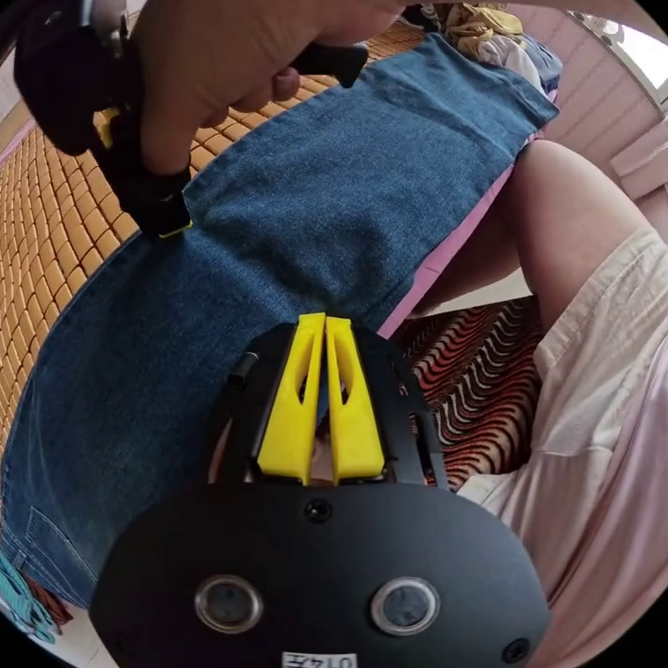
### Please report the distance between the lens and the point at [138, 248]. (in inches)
Somewhere near 6.7 inches.

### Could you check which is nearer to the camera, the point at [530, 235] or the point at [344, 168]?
The closer one is the point at [344, 168].

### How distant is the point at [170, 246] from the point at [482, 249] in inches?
About 20.3 inches apart.

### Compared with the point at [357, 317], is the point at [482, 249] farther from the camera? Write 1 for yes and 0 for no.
1

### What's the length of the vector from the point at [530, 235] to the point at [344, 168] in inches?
roughly 10.1 inches

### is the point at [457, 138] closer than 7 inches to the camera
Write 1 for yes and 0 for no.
0

